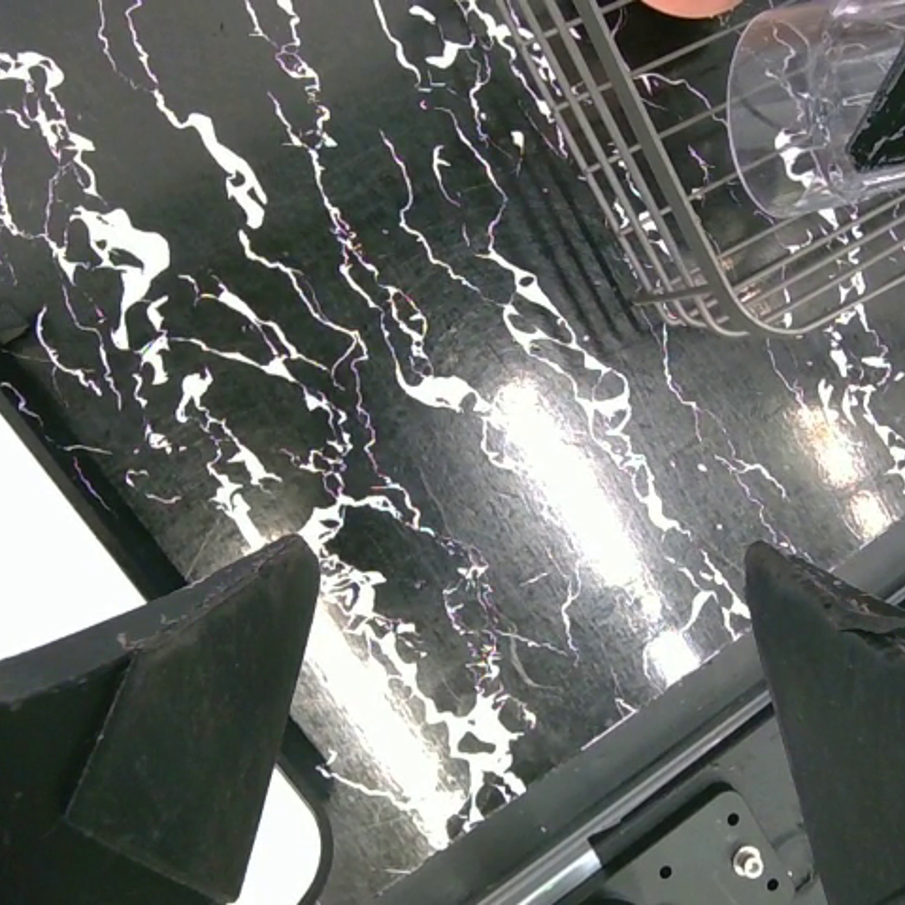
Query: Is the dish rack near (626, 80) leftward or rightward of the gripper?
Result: right
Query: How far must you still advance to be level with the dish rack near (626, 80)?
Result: 0.151 m
